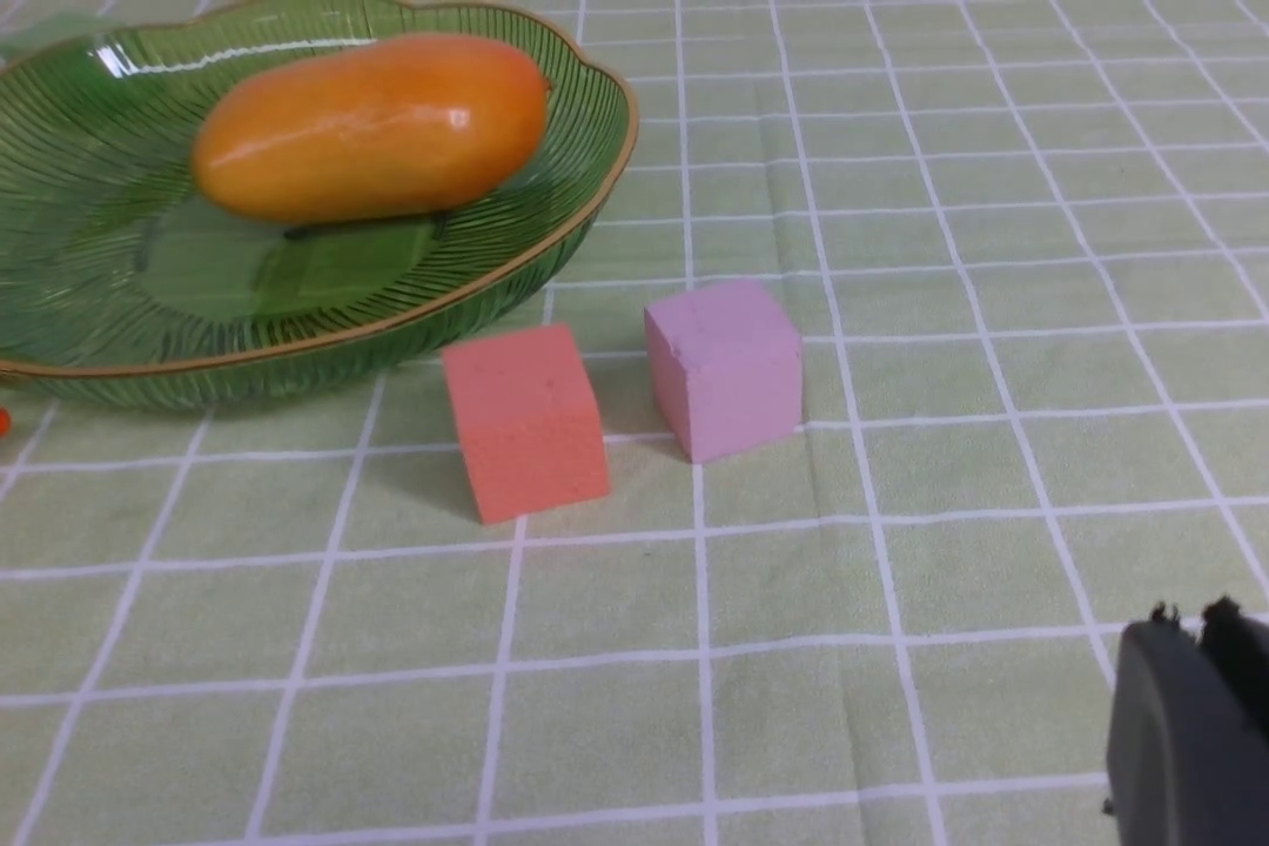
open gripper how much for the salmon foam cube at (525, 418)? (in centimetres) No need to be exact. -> 4 cm.
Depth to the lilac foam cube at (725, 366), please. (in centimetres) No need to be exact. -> 29 cm.
